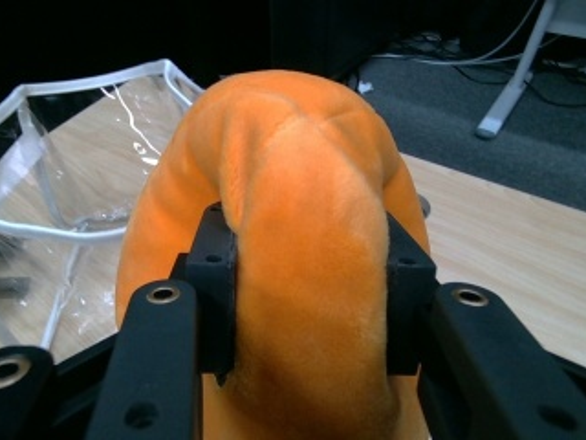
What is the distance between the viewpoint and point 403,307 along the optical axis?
8.0 centimetres

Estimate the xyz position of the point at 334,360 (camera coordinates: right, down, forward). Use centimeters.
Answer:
(0.7, 2.6, 7.4)

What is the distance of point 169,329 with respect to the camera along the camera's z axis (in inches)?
2.45

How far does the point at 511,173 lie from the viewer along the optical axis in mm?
1395

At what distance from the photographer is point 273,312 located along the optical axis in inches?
2.98

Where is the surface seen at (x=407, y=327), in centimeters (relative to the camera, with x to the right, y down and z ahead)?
(2.3, 2.1, 8.1)

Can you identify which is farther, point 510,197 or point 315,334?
point 510,197

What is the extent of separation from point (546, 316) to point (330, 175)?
38.9cm

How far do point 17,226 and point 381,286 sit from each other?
0.216 meters

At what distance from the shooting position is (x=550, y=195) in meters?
1.324

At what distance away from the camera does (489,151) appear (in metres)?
1.473

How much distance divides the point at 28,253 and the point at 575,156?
163.6 centimetres

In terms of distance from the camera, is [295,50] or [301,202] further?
[295,50]

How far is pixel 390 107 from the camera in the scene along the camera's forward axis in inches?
65.75

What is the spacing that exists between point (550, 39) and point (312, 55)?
1.009 meters

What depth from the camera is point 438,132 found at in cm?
155.3

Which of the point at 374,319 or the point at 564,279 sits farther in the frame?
the point at 564,279

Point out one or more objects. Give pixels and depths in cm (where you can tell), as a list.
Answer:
- bag [30, 193]
- plush [304, 228]: 7.6 cm
